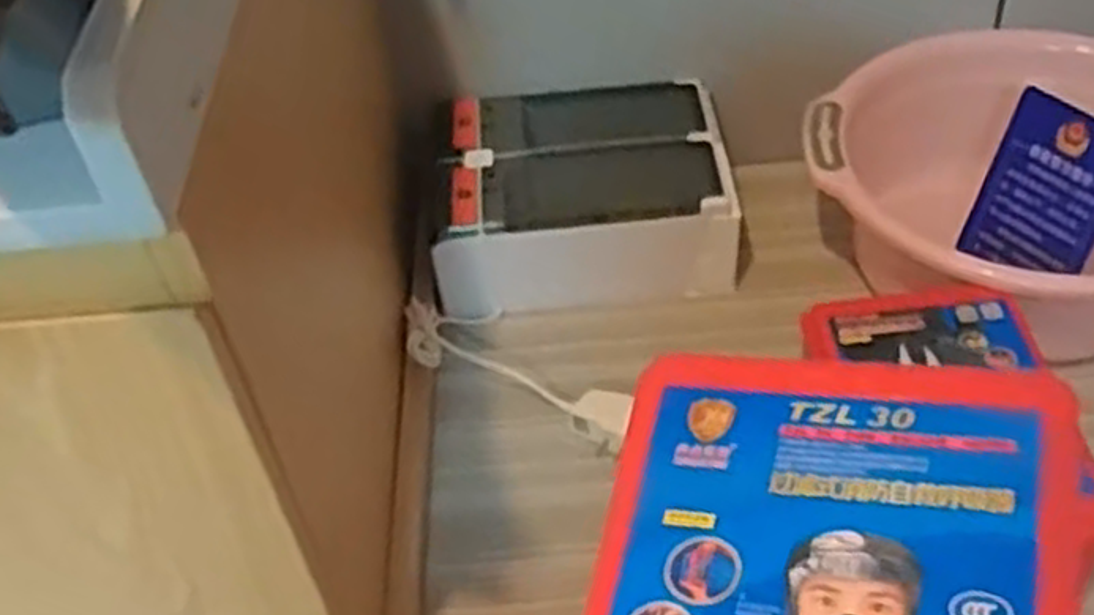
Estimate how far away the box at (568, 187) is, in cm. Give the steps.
Endpoints: (438, 212), (742, 214)
Physical span: about 24.1 cm
Span in the image = sqrt((742 - 438)^2 + (214 - 212)^2) = 304 px
Focal length: about 1110 px
Depth = focal length * physical span / span in the image = 1110 * 24.1 / 304 = 88.0 cm
